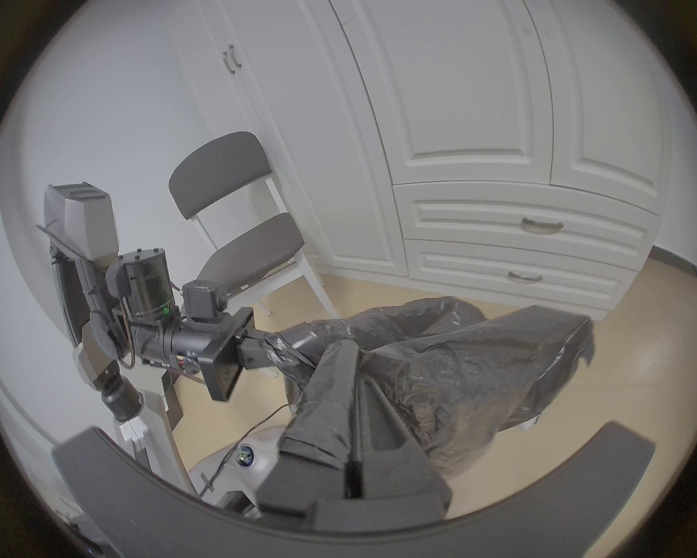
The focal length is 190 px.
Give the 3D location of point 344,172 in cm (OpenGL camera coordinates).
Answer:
(-1.0, 33.0, -52.8)

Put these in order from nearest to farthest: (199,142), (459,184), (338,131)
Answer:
(459,184)
(338,131)
(199,142)

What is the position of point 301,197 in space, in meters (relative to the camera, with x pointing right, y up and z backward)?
(-0.183, 0.326, -0.693)

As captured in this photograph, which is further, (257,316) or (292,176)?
(257,316)

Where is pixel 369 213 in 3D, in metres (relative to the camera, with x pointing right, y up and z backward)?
(0.071, 0.219, -0.600)

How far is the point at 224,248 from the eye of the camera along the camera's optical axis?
0.60 metres

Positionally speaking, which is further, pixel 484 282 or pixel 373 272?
pixel 373 272

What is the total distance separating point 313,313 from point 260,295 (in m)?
0.42

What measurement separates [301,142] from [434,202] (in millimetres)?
451

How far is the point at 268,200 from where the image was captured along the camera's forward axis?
798mm

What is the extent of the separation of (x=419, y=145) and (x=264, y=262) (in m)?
0.46

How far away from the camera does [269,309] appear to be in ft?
3.18

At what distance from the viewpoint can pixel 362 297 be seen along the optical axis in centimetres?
83.6

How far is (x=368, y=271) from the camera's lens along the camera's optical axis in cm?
83.4

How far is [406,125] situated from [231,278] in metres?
0.55

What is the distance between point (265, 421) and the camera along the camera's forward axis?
0.54m

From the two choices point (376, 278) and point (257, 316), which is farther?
point (257, 316)

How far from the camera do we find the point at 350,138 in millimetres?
437

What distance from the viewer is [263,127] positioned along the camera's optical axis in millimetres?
517

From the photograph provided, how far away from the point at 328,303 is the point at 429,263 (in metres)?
0.37

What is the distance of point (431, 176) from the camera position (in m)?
0.41

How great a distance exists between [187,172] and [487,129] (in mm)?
903

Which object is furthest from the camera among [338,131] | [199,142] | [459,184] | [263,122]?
[199,142]
